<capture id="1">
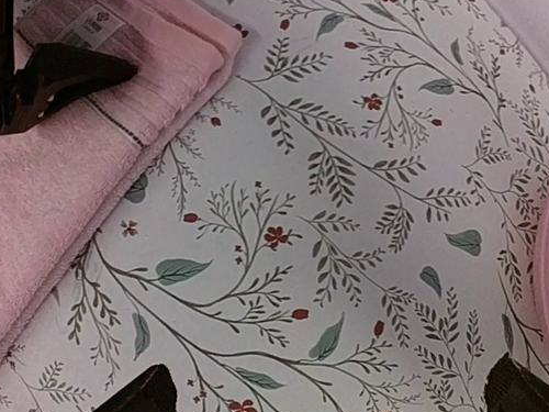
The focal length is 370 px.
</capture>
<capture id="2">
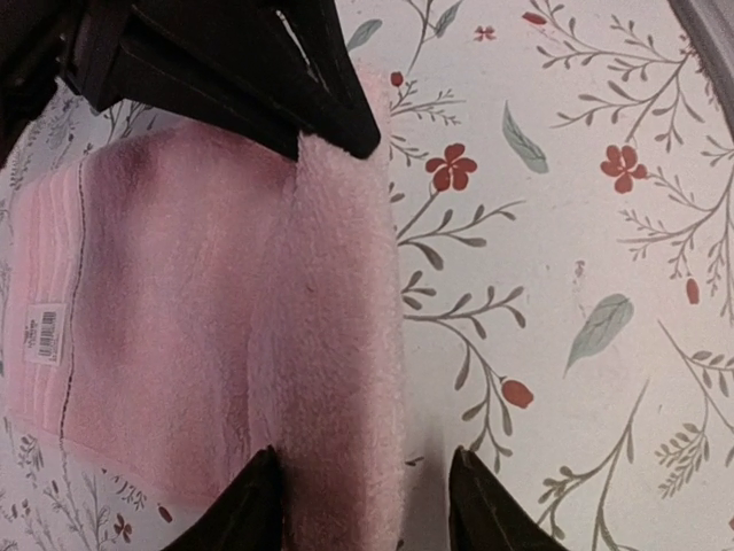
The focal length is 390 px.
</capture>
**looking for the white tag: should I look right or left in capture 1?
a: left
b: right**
a

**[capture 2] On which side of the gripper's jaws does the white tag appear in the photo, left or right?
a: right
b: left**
b

